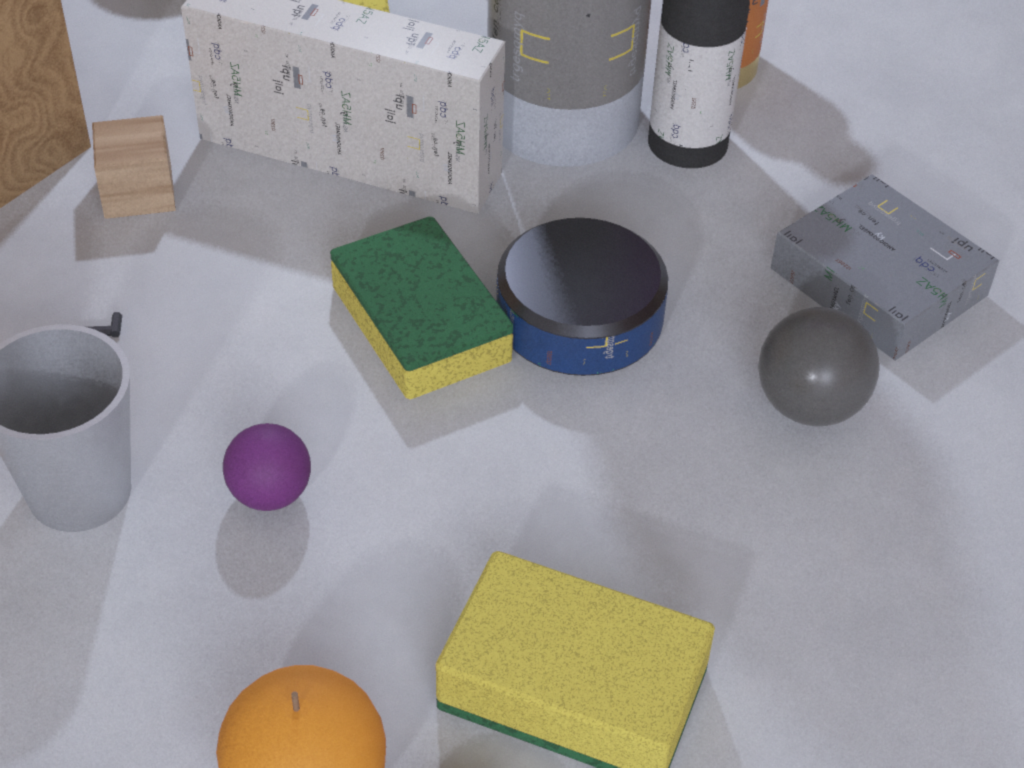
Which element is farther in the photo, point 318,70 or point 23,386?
point 318,70

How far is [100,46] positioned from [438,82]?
25.9cm

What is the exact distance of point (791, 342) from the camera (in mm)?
787

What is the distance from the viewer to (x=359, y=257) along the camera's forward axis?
85.2 cm

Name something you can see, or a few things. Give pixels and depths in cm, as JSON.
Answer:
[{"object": "box", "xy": [884, 264], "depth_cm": 85.8}]

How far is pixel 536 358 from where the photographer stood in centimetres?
83.3

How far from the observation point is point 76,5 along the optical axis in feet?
3.393

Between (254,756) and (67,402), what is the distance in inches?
8.63

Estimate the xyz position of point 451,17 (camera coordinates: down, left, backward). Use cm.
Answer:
(-22.3, 3.7, -103.5)

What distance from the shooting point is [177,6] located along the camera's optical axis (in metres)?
1.036

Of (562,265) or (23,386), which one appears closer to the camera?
(23,386)

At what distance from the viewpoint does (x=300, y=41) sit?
0.873 m

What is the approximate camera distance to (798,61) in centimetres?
101.4

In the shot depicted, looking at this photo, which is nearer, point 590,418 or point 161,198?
point 590,418

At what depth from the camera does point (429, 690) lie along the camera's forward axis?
0.715 metres

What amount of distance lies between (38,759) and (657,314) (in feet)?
1.155

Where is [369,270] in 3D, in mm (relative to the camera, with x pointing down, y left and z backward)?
(-57, 71, -846)

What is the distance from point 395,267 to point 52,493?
208mm
